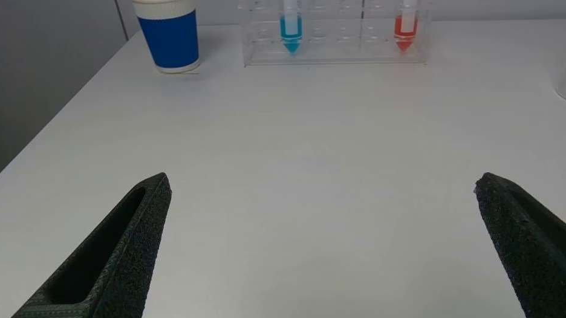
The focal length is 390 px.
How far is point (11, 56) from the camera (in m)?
0.712
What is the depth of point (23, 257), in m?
0.277
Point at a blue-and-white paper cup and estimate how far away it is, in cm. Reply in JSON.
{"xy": [164, 0], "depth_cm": 44.3}
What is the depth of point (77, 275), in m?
0.082
